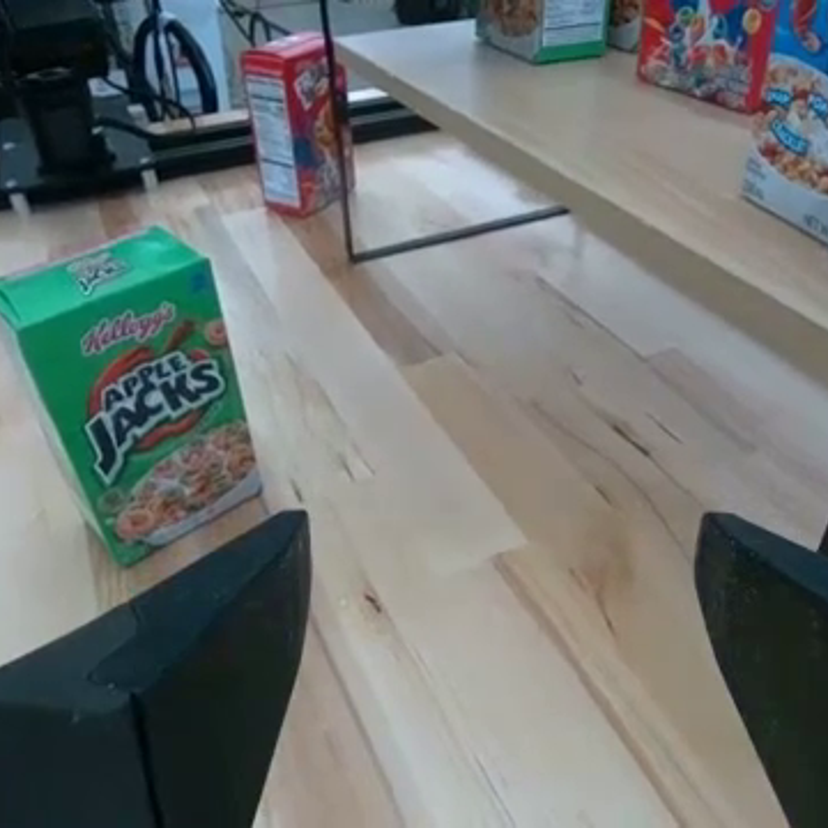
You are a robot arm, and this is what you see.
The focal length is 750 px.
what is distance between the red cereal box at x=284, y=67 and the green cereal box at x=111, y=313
Looks like 34.4 cm.
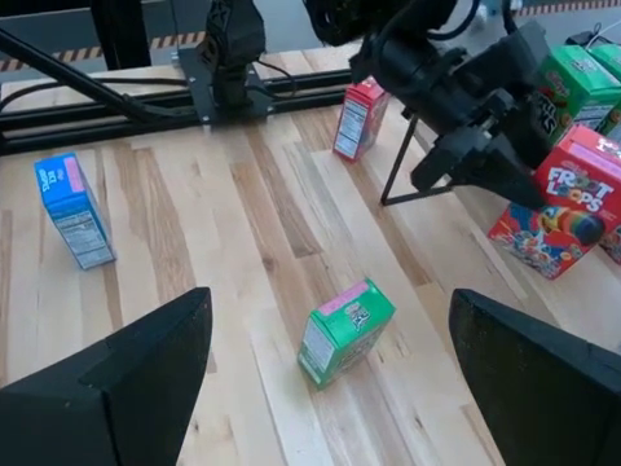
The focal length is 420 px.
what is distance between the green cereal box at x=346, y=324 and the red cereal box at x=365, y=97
Looks like 34.6 cm.
